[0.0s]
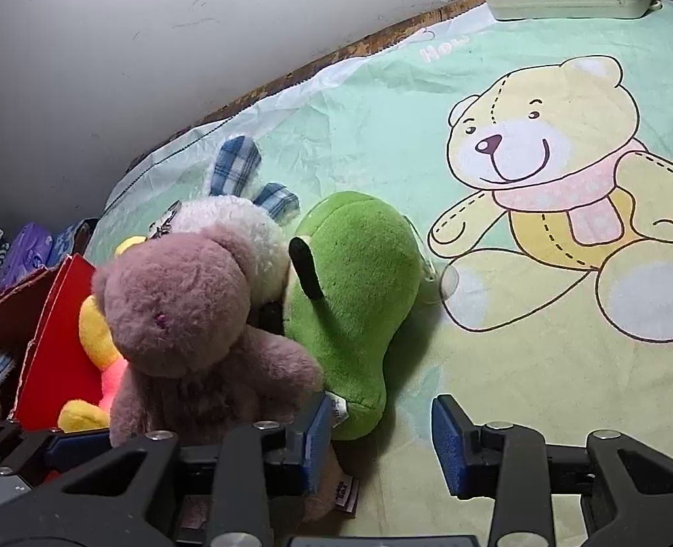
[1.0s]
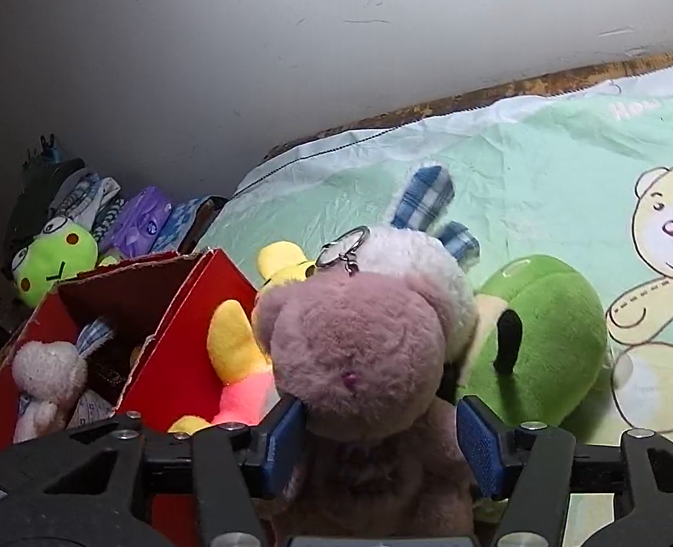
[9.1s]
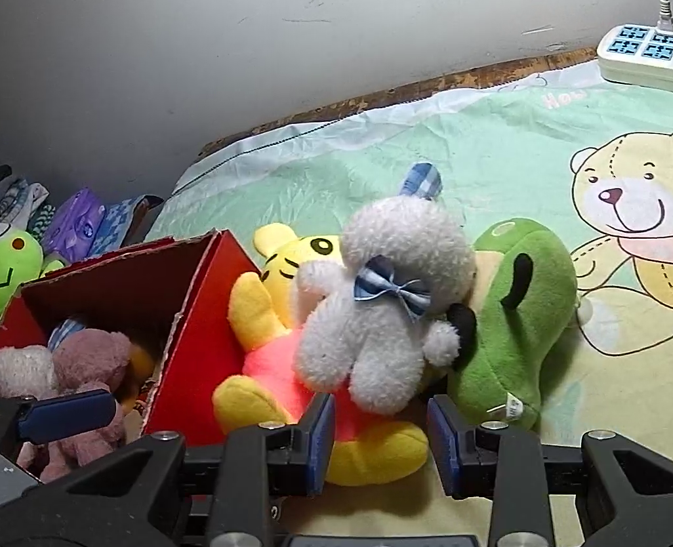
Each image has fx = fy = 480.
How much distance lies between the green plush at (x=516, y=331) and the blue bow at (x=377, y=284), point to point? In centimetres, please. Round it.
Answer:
~8 cm
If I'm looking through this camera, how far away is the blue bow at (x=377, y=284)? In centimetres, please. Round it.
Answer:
~25 cm
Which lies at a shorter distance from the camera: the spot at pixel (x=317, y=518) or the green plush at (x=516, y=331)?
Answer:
the green plush at (x=516, y=331)
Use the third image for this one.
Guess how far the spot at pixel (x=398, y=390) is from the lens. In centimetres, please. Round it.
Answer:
~24 cm
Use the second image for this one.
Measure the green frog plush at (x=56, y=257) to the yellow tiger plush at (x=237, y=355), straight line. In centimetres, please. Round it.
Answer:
~48 cm
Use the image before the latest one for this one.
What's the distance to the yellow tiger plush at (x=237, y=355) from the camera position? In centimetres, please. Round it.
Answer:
~27 cm
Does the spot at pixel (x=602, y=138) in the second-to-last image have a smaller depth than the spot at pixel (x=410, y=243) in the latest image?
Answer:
no
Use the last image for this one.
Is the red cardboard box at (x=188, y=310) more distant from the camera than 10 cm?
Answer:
yes
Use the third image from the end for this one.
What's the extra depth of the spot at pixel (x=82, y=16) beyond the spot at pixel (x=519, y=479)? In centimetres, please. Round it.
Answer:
~47 cm
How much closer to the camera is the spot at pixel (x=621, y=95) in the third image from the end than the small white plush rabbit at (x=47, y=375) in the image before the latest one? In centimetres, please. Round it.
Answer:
8 cm
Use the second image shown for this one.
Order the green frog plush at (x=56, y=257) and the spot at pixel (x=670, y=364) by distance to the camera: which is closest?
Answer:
the spot at pixel (x=670, y=364)
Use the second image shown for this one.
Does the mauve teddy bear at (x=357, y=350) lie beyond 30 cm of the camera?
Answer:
no
